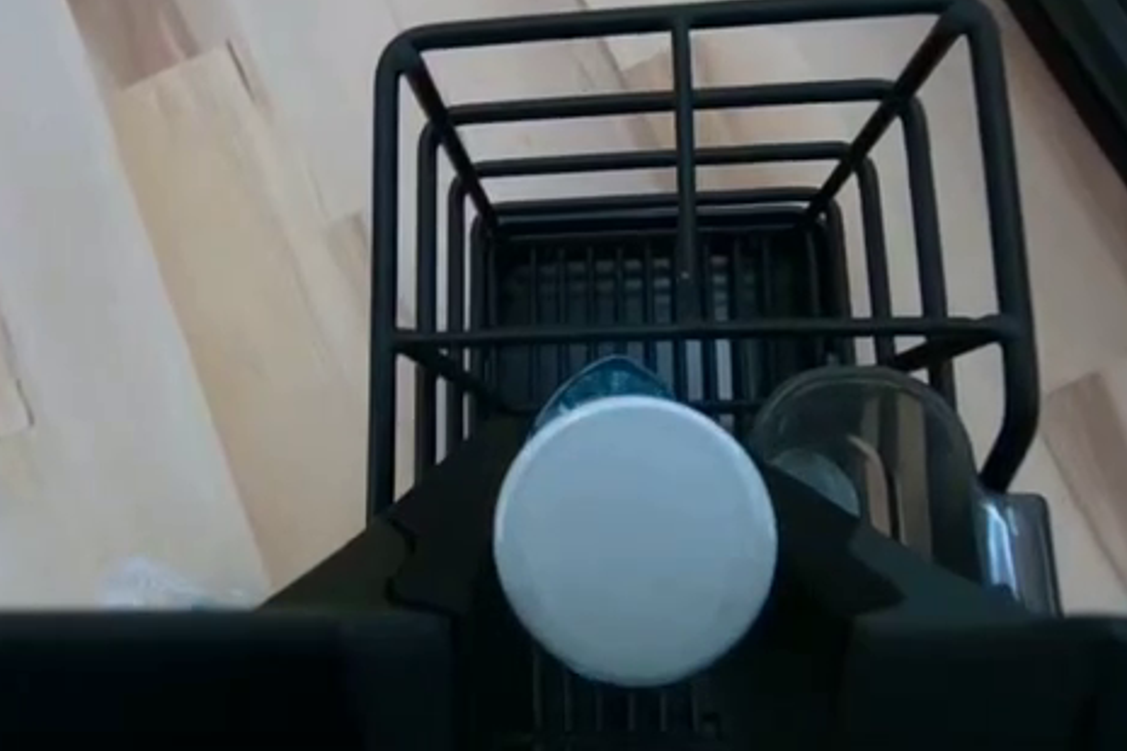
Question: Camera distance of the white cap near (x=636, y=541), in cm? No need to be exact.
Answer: 6 cm

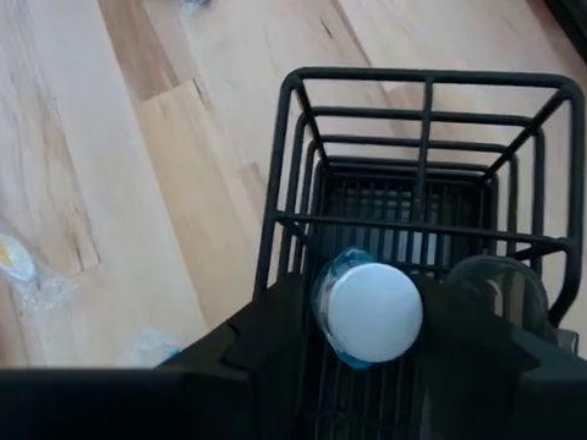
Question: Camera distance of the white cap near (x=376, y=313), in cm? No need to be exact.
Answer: 8 cm

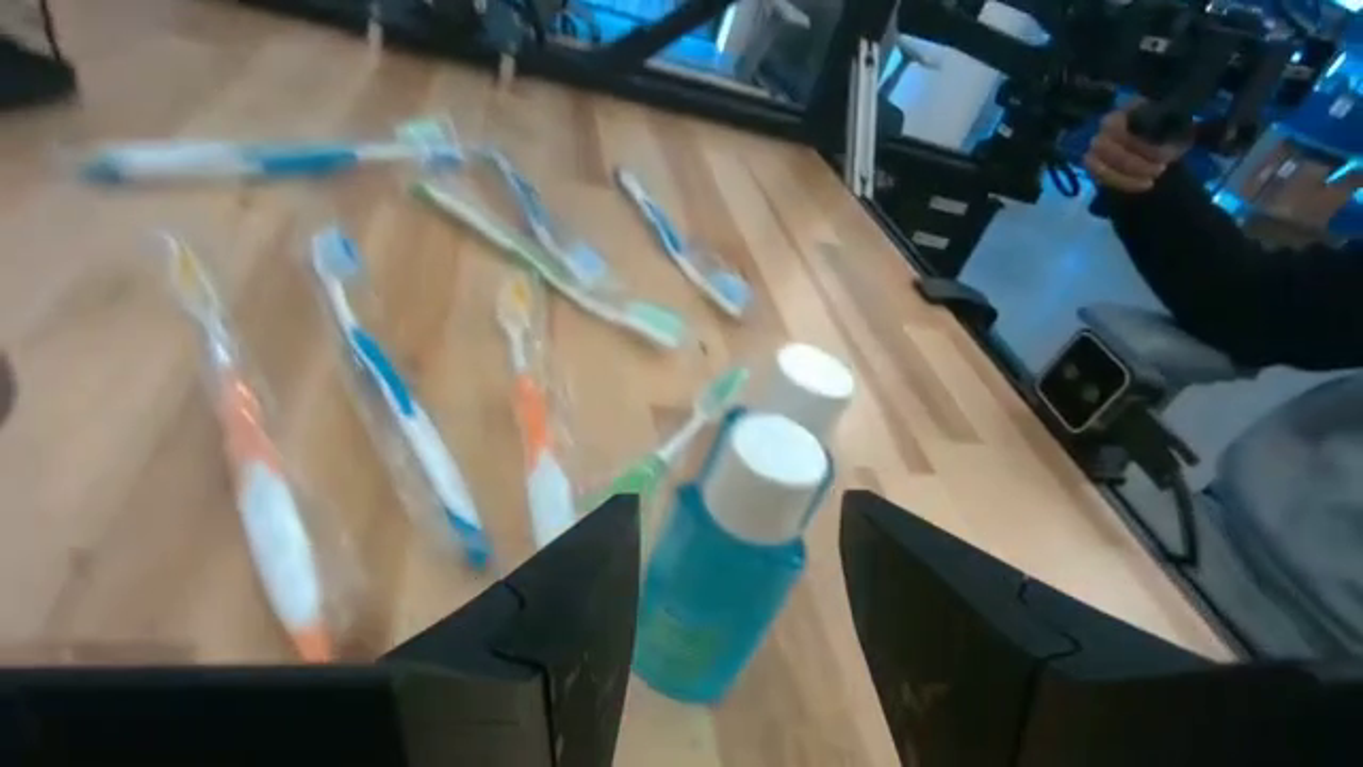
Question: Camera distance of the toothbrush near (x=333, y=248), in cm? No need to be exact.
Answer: 30 cm

